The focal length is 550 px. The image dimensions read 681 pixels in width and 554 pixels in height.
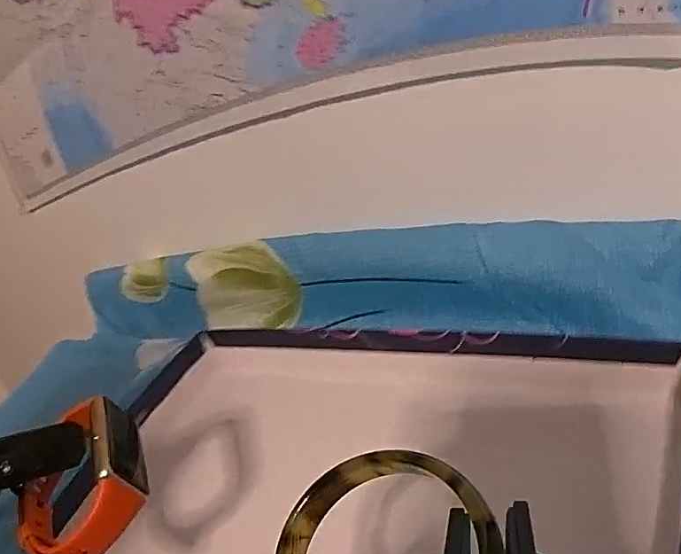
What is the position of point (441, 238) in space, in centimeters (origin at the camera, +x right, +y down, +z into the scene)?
(6.2, -2.4, 33.3)

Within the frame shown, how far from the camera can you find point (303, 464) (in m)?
0.257

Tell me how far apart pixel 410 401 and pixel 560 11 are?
0.217 m

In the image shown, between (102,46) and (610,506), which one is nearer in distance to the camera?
(610,506)

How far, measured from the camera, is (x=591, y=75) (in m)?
0.250

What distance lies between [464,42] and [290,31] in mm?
116

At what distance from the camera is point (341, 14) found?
0.305 meters

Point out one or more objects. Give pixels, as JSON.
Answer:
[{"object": "bangle", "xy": [383, 549]}]

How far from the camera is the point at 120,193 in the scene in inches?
19.88

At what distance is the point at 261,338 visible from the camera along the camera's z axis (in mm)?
333

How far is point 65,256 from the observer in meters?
0.633

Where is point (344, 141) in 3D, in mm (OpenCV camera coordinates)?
(0, -89, 352)

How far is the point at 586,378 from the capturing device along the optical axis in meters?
0.224

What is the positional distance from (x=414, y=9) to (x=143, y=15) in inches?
8.99

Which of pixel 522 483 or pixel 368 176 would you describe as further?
pixel 368 176

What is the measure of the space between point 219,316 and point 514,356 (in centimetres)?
29.1

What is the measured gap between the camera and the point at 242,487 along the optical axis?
0.849ft

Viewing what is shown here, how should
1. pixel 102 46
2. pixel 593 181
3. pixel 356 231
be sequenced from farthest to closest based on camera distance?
pixel 102 46, pixel 356 231, pixel 593 181
